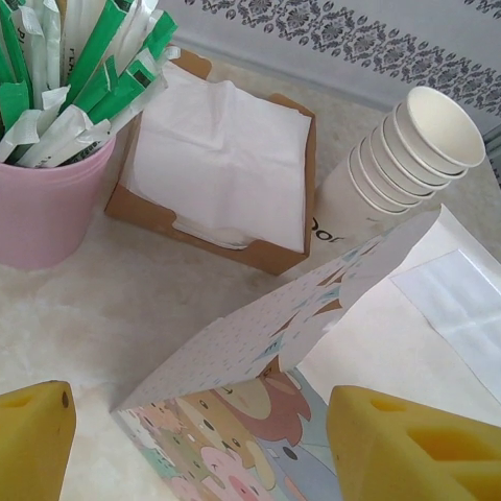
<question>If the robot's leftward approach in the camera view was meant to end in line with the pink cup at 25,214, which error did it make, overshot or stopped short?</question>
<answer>Stopped short.</answer>
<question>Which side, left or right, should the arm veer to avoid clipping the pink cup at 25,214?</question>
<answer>Right.</answer>
